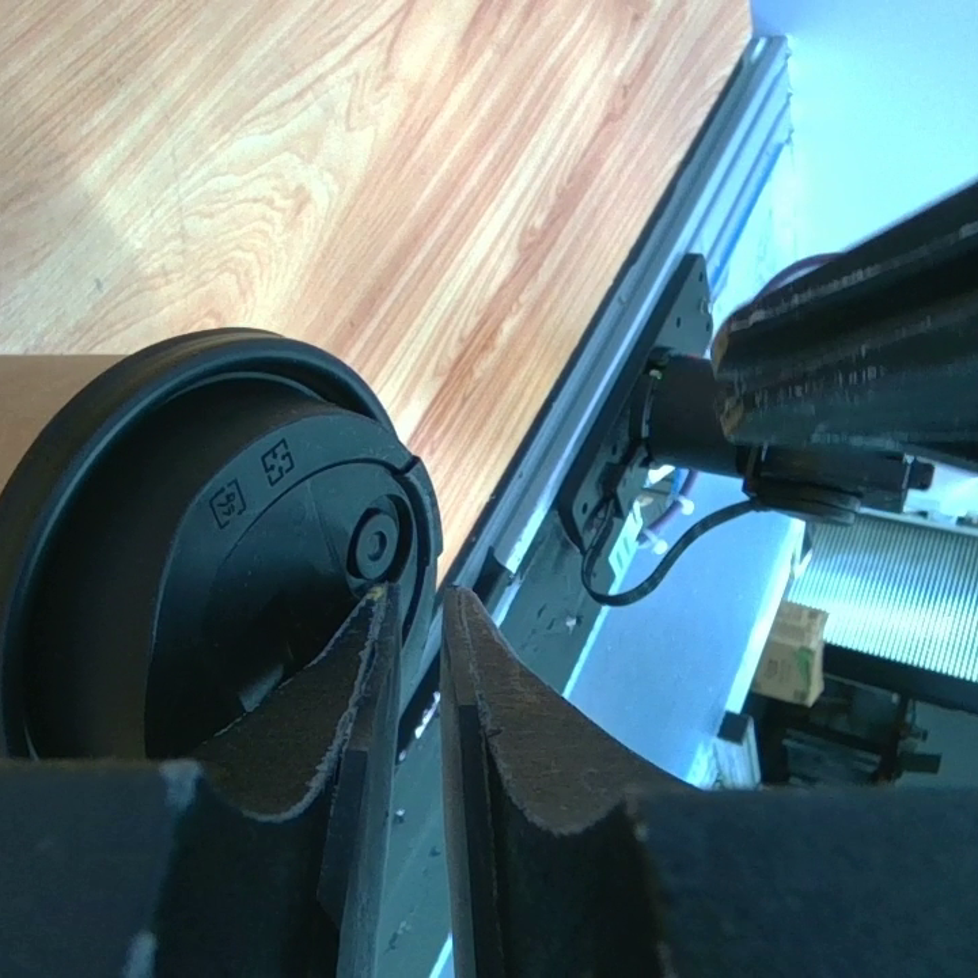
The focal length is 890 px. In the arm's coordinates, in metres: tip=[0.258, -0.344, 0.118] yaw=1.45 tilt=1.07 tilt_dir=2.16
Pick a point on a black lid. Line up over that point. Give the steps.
Black lid: pixel (213, 504)
Going straight down, the gripper lands at: (49, 503)
Gap right in the picture ≈ -0.039 m (measured parallel to the ground, though from here the point appears right of the landing spot)
Gap up in the picture ≈ 0.026 m
Picture right, in the arm's axes = (cos(yaw), sin(yaw)) = (cos(1.45), sin(1.45)) = (0.121, 0.993)
Picture up, in the arm's axes = (-sin(yaw), cos(yaw)) = (-0.993, 0.121)
Move = gap right × picture right + gap up × picture up = -0.039 × (0.121, 0.993) + 0.026 × (-0.993, 0.121) = (-0.031, -0.036) m
Target = tip + move = (0.258, -0.344) + (-0.031, -0.036) = (0.227, -0.380) m
Length of the move = √((-0.031)² + (-0.036)²) = 0.048 m
Lined up before the move (within 0.02 m)? 0.048 ≥ 0.02, so no
